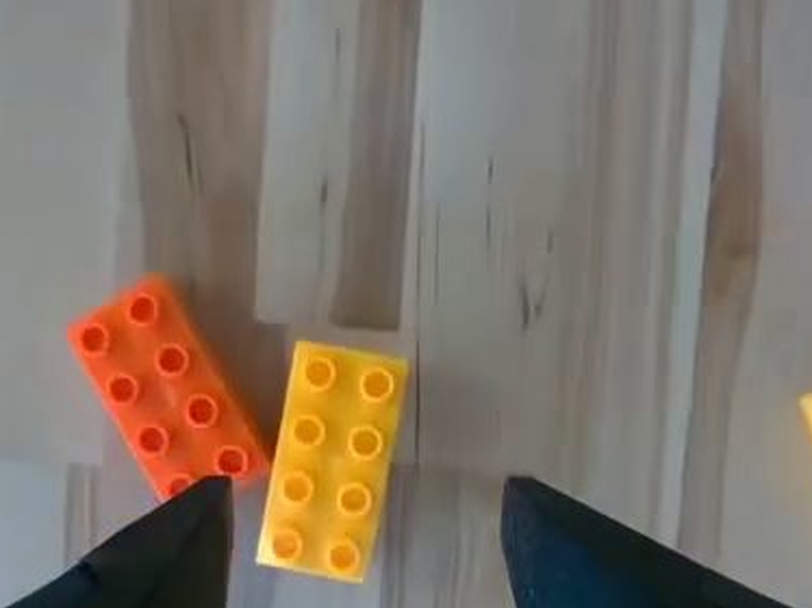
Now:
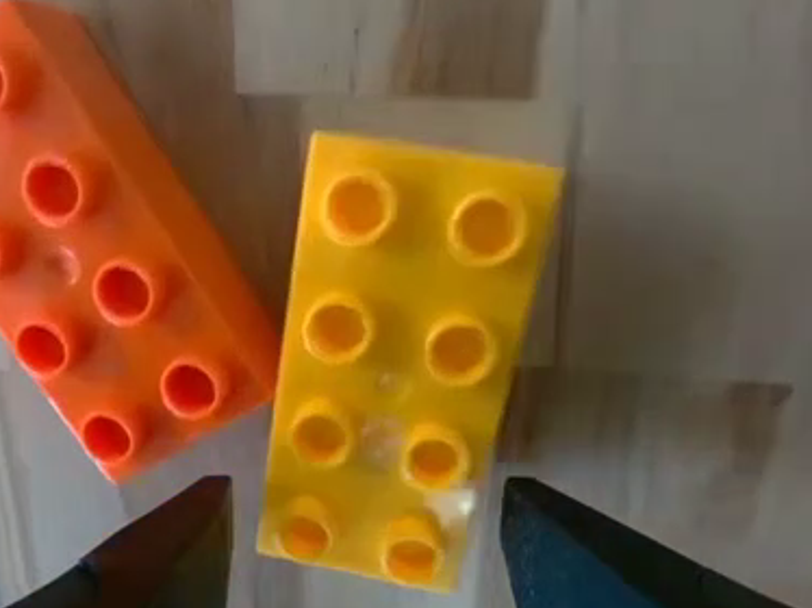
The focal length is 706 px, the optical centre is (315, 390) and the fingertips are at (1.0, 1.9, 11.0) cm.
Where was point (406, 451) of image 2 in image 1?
[340, 495]
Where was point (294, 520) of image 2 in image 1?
[279, 537]
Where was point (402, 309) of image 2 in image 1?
[338, 422]
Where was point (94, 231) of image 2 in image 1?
[188, 380]
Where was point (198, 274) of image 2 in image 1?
[235, 404]
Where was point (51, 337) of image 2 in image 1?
[157, 434]
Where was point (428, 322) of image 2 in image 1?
[350, 428]
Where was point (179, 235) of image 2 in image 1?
[227, 385]
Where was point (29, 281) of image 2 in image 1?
[147, 405]
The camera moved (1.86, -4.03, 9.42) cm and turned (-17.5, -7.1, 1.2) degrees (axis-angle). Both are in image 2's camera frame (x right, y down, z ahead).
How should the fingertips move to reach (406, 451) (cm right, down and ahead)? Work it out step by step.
Match in image 1: (340, 495)
Lens distortion: small
Corrected for the turn = (340, 495) rotated by (17.5, 7.1, -1.2) degrees = (429, 276)
Shift in y = 276 - 451 = -175 px
Pixels from centre = 276 - 390 = -114 px
Depth = (focal length * move down - pixels from centre * move ahead) / shift = (706 * (-4.03) - (-114) * 9.42) / (-175) = (-2845.18 - (-1073.88)) / (-175) = -1771.3 / (-175) = 10.1 cm
Right of the camera = (x - centre x) * depth / focal length = (406 - 315) * 10.1 / 706 = 1.3 cm
Down from the camera = (y - centre y) * depth / focal length = (451 - 390) * 10.1 / 706 = 0.9 cm
Offset = (right, down, depth) - fingertips = (1.3, 0.9, 10.1) - (1.0, 1.9, 11.0) = (0.3, -1.0, -0.9) cm
Between the fingers? maybe
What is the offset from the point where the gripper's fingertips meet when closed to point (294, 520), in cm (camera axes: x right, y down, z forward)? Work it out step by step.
Match in image 1: (279, 537)
Lens distortion: small
Corrected for the turn = (279, 537) rotated by (17.5, 7.1, -1.2) degrees = (368, 319)
Shift in y = 319 - 520 = -201 px
Pixels from centre = 319 - 390 = -71 px
Depth = (focal length * move down - pixels from centre * move ahead) / shift = (706 * (-4.03) - (-71) * 9.42) / (-201) = (-2845.18 - (-668.82)) / (-201) = -2176.36 / (-201) = 10.8 cm
Right of the camera = (x - centre x) * depth / focal length = (294 - 315) * 10.8 / 706 = -0.3 cm
Down from the camera = (y - centre y) * depth / focal length = (520 - 390) * 10.8 / 706 = 2.0 cm
Offset = (right, down, depth) - fingertips = (-0.3, 2.0, 10.8) - (1.0, 1.9, 11.0) = (-1.3, 0.1, -0.2) cm
Between the fingers? yes
